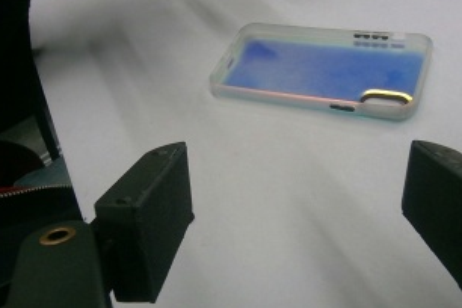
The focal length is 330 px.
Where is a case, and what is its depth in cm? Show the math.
Location: (325, 68)
Opposite edges: (226, 51), (423, 80)
Size in the image = sqrt((423 - 226)^2 + (80 - 51)^2) = 199 px
Real size: about 15.3 cm
Depth = focal length * real size / size in the image = 330 * 15.3 / 199 = 25.4 cm
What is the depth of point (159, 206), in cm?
7.8
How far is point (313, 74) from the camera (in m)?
0.235
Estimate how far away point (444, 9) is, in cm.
24.3
